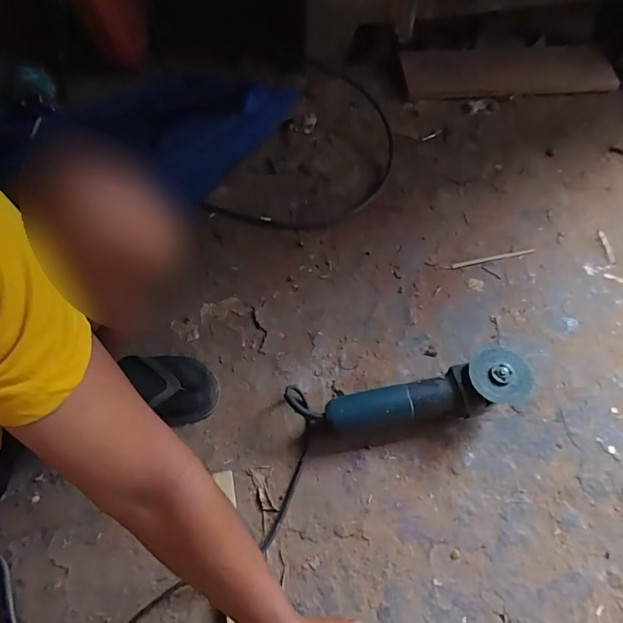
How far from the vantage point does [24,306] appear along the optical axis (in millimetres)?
232

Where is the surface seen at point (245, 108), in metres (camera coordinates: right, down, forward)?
(-0.134, -0.413, 0.859)

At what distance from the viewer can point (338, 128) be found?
3.066 ft

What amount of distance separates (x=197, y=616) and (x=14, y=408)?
17.48 inches

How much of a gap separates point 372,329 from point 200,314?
0.296 m

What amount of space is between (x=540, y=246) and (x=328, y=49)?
0.606 metres

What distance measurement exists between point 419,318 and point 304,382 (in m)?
0.225

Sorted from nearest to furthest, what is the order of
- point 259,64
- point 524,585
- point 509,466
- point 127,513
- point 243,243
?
point 127,513
point 524,585
point 509,466
point 243,243
point 259,64

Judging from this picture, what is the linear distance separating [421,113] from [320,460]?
0.769 meters

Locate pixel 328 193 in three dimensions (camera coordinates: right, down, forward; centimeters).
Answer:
(3.4, -23.7, 84.9)

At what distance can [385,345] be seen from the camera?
69.9cm

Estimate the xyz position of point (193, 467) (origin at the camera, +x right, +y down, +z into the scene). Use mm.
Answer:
(-100, 133, 361)

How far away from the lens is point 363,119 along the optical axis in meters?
0.935

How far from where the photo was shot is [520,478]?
0.596 m

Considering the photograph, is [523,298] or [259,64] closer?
[523,298]

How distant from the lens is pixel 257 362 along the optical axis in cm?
69.2

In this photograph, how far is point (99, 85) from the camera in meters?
0.907

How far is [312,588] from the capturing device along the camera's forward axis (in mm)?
550

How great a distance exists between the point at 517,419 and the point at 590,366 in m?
0.155

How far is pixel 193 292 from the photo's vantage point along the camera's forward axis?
75.1 centimetres

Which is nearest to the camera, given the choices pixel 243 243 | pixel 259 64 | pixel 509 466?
pixel 509 466

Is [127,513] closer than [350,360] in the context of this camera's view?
Yes

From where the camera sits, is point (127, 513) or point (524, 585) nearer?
point (127, 513)
